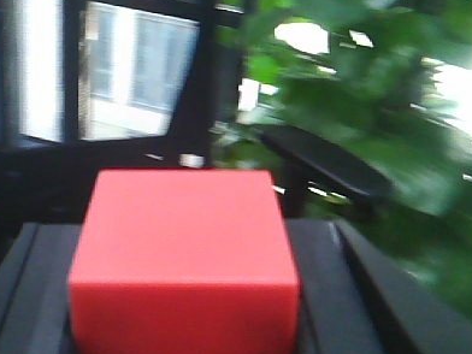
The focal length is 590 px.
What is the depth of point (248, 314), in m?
0.079
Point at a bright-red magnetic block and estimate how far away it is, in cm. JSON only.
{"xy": [183, 281], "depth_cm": 7.7}
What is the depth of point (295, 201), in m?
0.869
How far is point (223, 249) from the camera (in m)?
0.084
